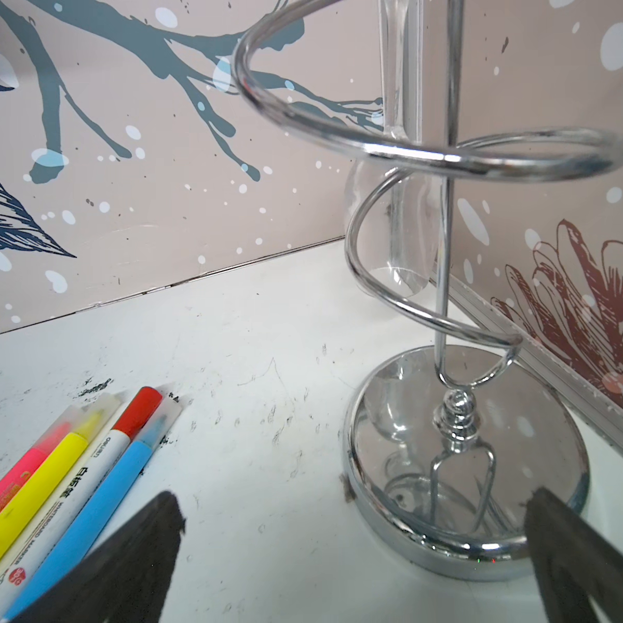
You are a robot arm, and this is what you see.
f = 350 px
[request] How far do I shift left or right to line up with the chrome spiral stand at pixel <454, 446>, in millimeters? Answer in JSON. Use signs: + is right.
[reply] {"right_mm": 61}
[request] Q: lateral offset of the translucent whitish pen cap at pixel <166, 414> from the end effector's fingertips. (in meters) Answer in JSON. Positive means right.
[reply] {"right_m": -0.143}
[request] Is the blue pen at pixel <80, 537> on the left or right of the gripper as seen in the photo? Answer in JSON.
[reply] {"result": "left"}
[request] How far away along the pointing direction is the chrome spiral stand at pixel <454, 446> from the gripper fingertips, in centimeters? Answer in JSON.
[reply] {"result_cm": 9.4}
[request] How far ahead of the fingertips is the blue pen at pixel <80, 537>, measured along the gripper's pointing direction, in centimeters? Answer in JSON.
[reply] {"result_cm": 6.0}
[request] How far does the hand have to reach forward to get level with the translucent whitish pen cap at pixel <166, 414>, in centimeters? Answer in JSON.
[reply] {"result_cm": 14.0}
